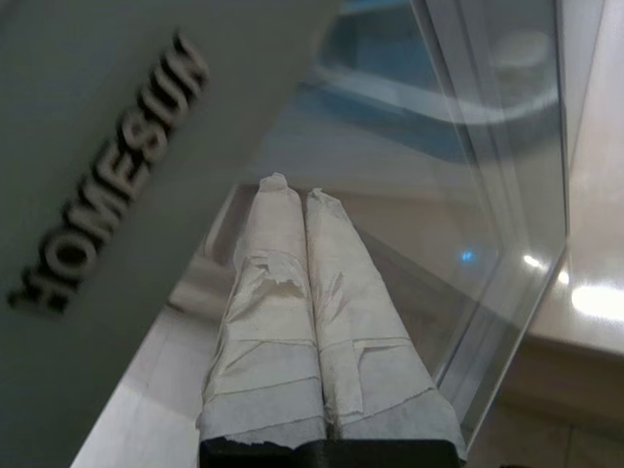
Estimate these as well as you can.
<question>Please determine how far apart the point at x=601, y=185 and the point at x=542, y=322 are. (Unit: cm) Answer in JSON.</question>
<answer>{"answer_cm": 14.0}</answer>
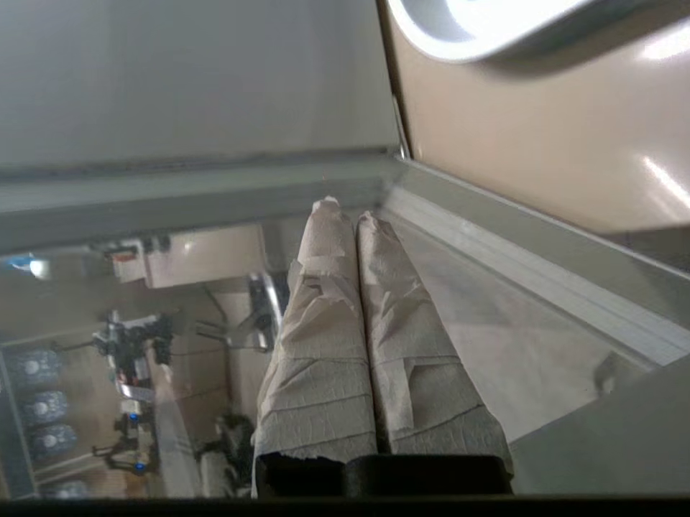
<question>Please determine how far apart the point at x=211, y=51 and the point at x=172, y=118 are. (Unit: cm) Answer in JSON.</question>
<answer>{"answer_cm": 7.3}</answer>
